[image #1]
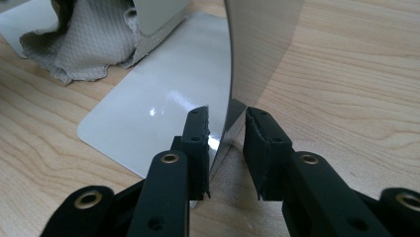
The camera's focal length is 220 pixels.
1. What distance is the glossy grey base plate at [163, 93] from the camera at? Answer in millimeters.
about 138 mm
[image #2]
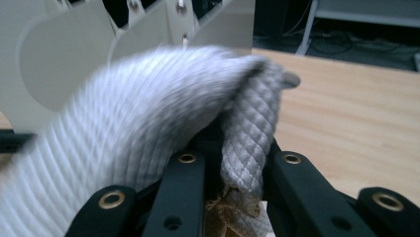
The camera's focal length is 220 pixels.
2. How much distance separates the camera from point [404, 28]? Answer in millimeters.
about 1526 mm
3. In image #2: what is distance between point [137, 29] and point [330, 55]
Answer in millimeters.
about 1709 mm
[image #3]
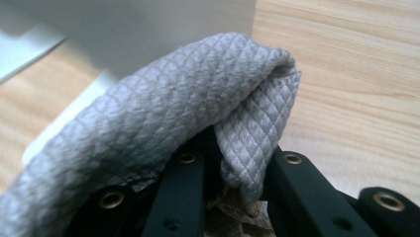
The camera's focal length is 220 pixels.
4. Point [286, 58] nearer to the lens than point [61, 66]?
yes
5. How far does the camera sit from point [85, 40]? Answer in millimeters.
about 180 mm
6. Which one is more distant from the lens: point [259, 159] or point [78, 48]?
point [78, 48]
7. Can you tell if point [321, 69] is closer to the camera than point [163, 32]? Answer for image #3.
yes
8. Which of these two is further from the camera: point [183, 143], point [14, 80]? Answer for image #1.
point [14, 80]
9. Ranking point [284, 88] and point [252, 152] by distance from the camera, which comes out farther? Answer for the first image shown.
point [284, 88]
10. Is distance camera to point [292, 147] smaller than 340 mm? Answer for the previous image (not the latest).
yes
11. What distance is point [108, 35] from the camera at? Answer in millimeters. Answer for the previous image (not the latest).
about 222 mm
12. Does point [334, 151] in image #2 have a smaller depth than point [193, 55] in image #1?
no
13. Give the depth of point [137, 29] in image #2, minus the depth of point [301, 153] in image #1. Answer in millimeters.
87 mm
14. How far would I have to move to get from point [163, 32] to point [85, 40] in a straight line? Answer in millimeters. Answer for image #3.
about 65 mm
